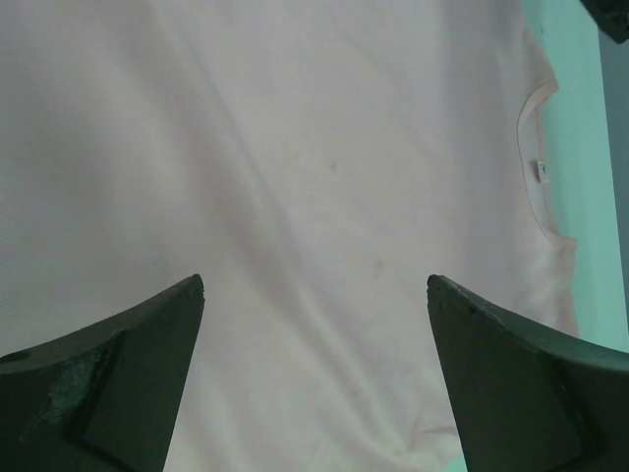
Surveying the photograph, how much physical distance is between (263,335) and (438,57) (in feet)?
0.920

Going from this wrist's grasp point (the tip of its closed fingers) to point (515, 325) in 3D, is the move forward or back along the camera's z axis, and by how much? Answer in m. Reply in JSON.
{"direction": "back", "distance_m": 0.056}

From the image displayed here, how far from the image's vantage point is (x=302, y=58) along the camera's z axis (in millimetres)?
255

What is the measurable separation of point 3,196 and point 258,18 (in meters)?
0.172

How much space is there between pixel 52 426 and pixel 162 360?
0.045 m

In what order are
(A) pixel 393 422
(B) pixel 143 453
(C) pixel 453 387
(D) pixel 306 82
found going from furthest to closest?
(A) pixel 393 422 > (D) pixel 306 82 > (C) pixel 453 387 > (B) pixel 143 453

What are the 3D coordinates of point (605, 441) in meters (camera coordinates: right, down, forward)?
(0.046, 0.032, 0.061)

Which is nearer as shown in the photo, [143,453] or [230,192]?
[143,453]

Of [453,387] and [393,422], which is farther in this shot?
[393,422]

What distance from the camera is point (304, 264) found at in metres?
0.249

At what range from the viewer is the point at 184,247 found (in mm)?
206

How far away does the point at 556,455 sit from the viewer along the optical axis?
7.3 centimetres

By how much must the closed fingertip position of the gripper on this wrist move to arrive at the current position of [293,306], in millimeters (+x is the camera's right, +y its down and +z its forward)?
(-14, 25, 93)

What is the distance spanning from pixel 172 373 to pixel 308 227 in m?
0.148

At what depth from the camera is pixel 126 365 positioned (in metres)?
0.090

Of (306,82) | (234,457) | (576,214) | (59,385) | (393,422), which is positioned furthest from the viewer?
(576,214)

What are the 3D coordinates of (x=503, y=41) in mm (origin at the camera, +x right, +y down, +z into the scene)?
(195, -208, 400)

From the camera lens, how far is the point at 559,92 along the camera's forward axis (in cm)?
47.6

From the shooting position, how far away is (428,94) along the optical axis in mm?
326

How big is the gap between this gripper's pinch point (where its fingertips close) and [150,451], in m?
0.075

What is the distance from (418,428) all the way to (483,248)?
171 millimetres

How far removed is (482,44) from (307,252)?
29.2 centimetres

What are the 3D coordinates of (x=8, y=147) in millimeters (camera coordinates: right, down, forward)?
(-135, -40, 166)

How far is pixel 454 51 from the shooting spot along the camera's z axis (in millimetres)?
351

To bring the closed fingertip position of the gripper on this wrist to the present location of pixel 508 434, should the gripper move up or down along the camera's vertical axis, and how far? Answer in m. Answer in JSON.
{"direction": "down", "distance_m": 0.027}

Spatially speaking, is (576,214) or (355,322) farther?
(576,214)

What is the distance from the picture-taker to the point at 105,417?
81 mm
